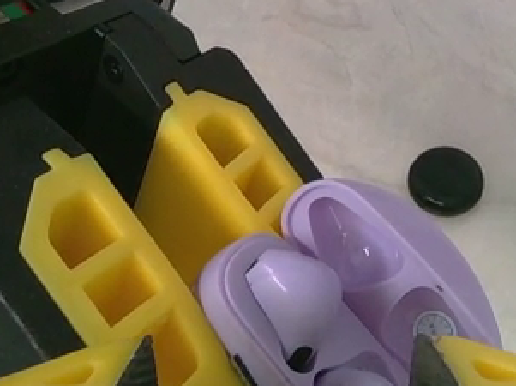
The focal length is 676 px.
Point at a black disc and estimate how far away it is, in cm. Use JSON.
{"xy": [446, 179], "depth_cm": 44.1}
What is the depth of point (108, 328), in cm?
9.9
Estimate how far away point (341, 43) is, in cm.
54.0
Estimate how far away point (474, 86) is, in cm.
50.0
